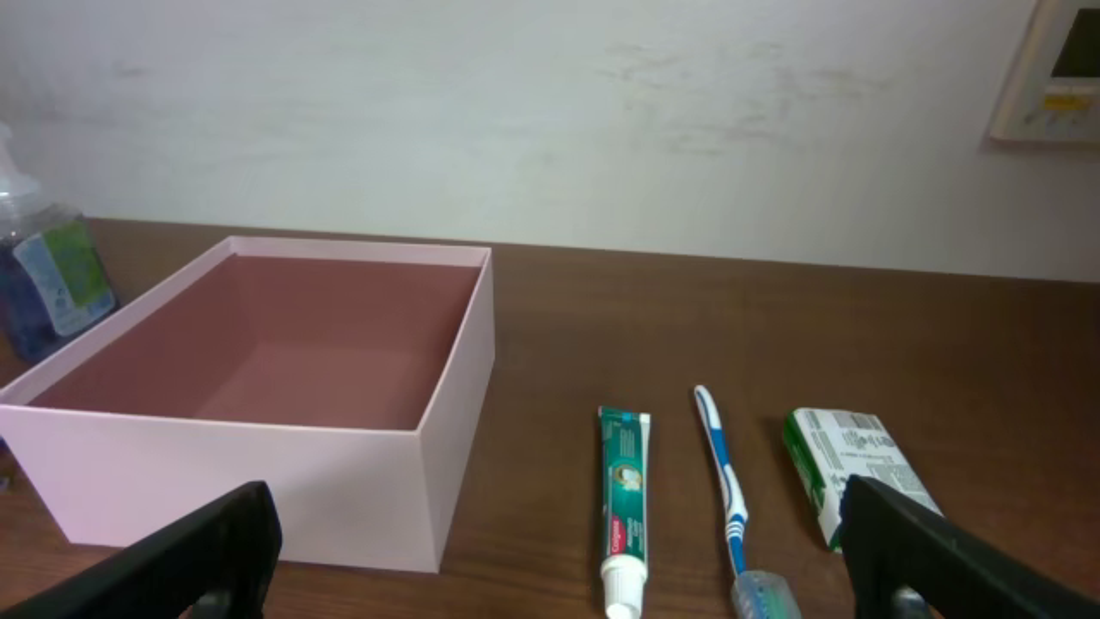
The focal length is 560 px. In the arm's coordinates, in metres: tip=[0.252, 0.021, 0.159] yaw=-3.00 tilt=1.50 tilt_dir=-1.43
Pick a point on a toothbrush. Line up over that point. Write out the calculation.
Toothbrush: at (726, 482)
Going straight down, the gripper lands: below the picture
Offset right in the picture ~ 0.104 m
Offset up in the picture ~ 0.164 m
Picture right, in the arm's axes = (cos(yaw), sin(yaw)) = (cos(-3.00), sin(-3.00)) = (-0.990, -0.141)
Picture up, in the arm's axes = (-sin(yaw), cos(yaw)) = (0.141, -0.990)
Move = offset right * picture right + offset up * picture up = 0.104 * (-0.990, -0.141) + 0.164 * (0.141, -0.990) = (-0.080, -0.177) m
New position = tip + move = (0.252, 0.021) + (-0.080, -0.177) = (0.172, -0.156) m
Distance to move = sqrt((-0.080)**2 + (-0.177)**2) = 0.194 m
Lined up already (within 0.02 m)? 0.194 >= 0.02, so no
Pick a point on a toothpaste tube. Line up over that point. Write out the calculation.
Toothpaste tube: at (623, 501)
Going straight down, the gripper lands: below the picture
Offset right in the picture ~ 0.042 m
Offset up in the picture ~ 0.139 m
Picture right, in the arm's axes = (cos(yaw), sin(yaw)) = (cos(-3.00), sin(-3.00)) = (-0.990, -0.141)
Picture up, in the arm's axes = (-sin(yaw), cos(yaw)) = (0.141, -0.990)
Move = offset right * picture right + offset up * picture up = 0.042 * (-0.990, -0.141) + 0.139 * (0.141, -0.990) = (-0.022, -0.144) m
New position = tip + move = (0.252, 0.021) + (-0.022, -0.144) = (0.230, -0.123) m
Distance to move = sqrt((-0.022)**2 + (-0.144)**2) = 0.146 m
Lined up already (within 0.02 m)? 0.146 >= 0.02, so no
